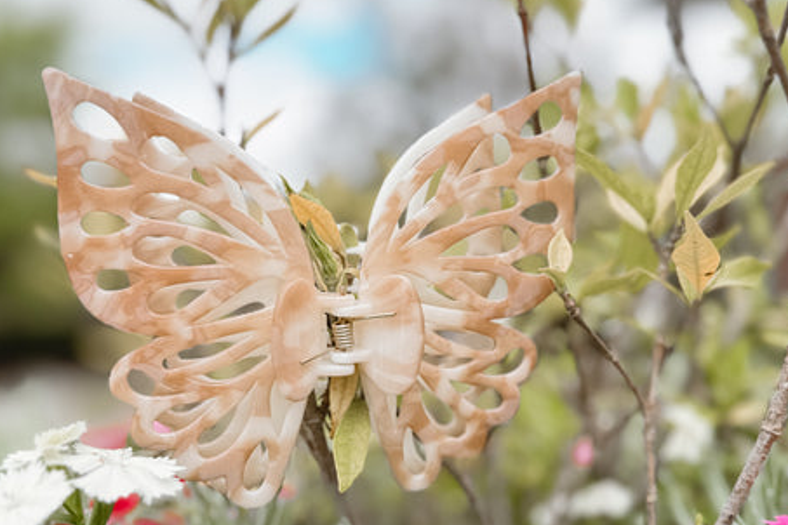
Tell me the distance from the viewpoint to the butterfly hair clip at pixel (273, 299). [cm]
34.7

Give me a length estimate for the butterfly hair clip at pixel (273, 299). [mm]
125

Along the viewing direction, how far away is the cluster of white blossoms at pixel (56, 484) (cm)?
29.2

